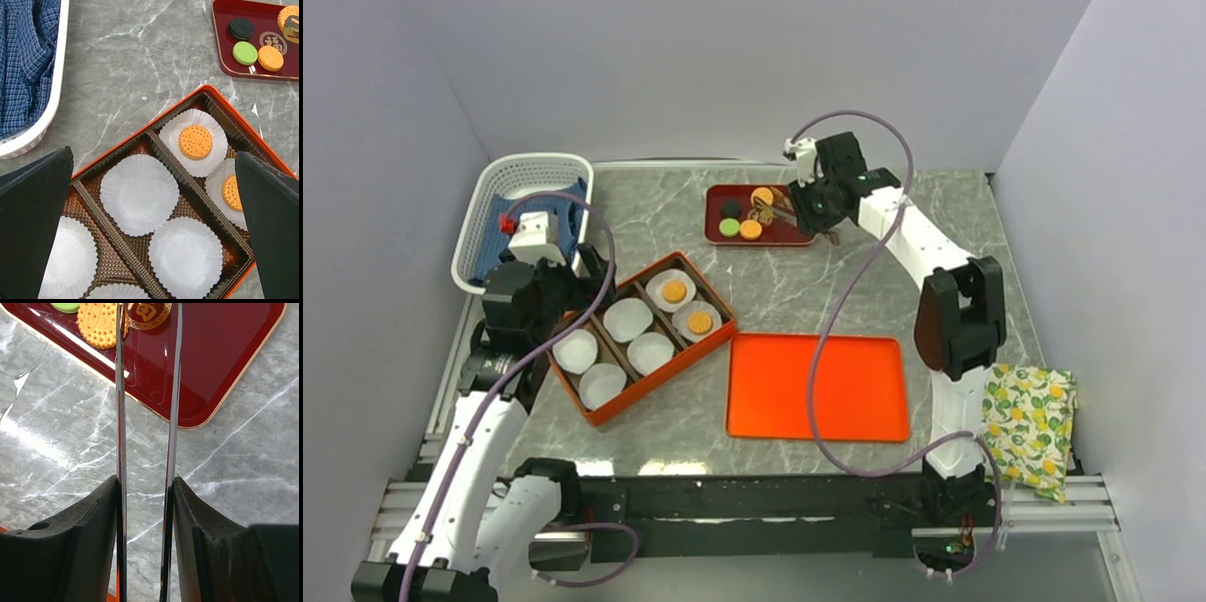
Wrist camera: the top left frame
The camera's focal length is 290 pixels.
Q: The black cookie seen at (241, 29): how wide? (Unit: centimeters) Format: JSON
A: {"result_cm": 4.7}
